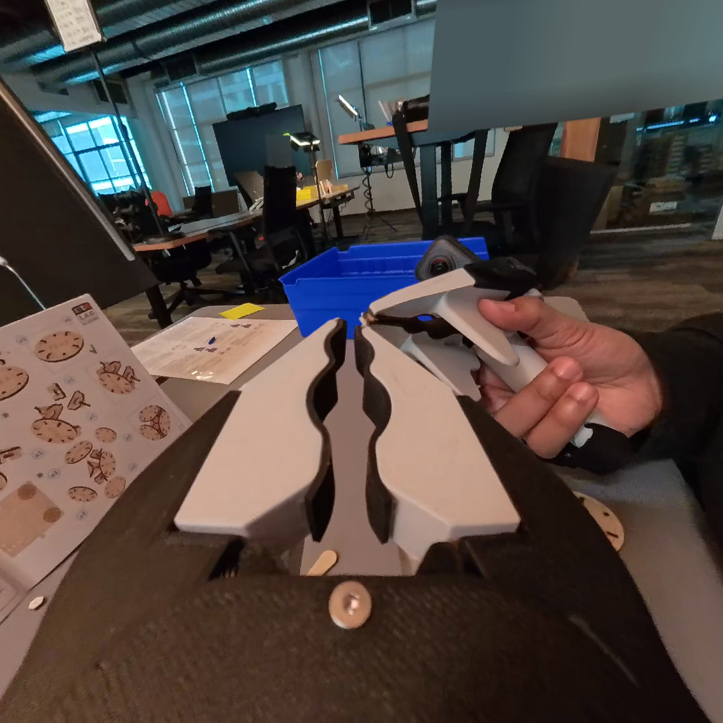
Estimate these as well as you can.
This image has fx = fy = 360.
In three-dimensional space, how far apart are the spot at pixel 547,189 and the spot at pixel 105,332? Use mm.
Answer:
approximately 2474 millimeters
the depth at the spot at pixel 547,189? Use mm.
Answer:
approximately 2158 millimeters
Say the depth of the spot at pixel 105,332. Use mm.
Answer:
approximately 344 millimeters
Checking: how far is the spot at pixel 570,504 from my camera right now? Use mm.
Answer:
approximately 69 millimeters
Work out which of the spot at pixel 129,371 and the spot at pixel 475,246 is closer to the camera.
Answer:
the spot at pixel 129,371
